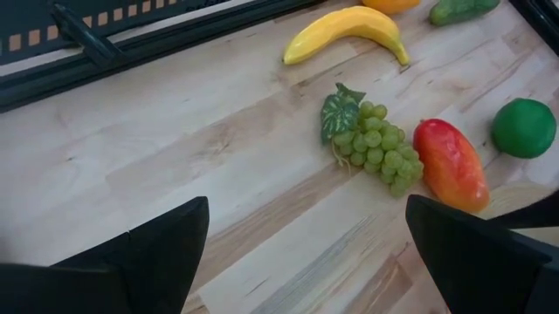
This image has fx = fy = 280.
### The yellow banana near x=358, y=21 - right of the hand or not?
Yep

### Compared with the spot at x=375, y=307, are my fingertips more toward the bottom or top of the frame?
The fingertips are closer to the top edge than the spot at x=375, y=307.

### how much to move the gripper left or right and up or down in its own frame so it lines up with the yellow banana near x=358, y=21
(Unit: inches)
You'd move 3.6 in right and 4.0 in up.

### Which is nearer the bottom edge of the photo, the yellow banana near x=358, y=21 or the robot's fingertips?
The robot's fingertips are nearer the bottom of the photo than the yellow banana near x=358, y=21.

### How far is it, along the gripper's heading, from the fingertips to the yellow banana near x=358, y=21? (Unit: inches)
It's 12.5 in.

